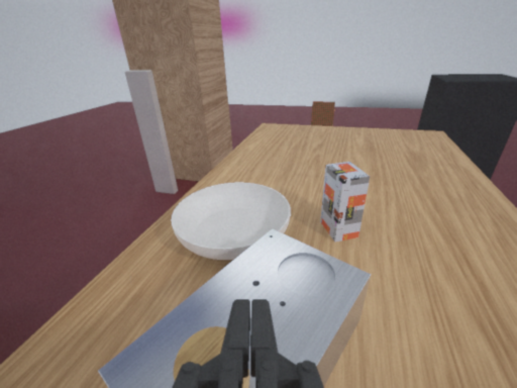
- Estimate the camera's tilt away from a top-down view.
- About 60 degrees.
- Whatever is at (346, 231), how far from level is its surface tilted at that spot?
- About 90 degrees.
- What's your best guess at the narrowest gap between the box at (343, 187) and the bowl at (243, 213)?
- About 5 cm.
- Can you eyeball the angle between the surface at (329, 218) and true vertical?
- About 0 degrees.
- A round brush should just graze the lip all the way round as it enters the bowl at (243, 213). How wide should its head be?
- About 16 cm.
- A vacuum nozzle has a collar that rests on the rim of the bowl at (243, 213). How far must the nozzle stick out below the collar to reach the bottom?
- About 4 cm.
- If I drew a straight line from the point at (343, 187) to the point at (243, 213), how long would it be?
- About 17 cm.
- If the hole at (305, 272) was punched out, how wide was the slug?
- About 5 cm.
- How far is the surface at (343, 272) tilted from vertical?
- About 90 degrees.
